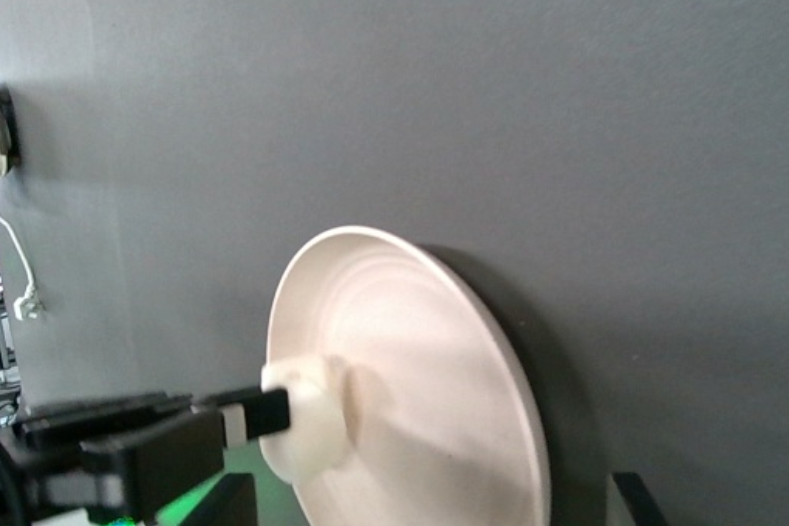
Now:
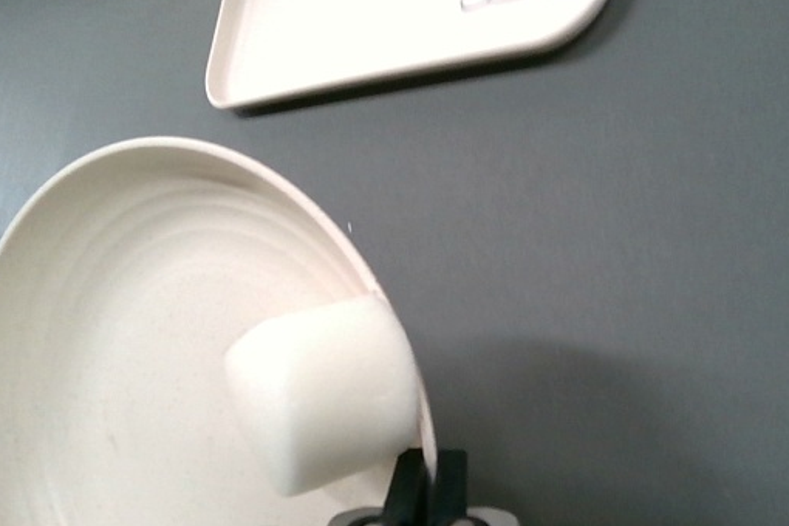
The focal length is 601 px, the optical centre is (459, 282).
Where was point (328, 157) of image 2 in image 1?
out of view
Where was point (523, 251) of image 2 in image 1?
out of view
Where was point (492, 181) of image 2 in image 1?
out of view
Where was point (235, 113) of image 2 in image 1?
out of view
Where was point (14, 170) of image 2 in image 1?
out of view
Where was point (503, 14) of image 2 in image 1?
out of view
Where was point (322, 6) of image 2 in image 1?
out of view
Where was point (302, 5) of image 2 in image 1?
out of view
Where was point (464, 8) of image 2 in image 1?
out of view
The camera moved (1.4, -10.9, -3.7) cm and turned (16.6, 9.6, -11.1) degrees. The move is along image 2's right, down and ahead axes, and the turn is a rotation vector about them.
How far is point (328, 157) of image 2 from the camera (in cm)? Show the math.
Match in image 1: out of view, so can't triangulate
Depth by eye ≈ 35.3 cm
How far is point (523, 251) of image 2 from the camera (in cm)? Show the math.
Match in image 1: out of view, so can't triangulate
Depth by eye ≈ 26.6 cm
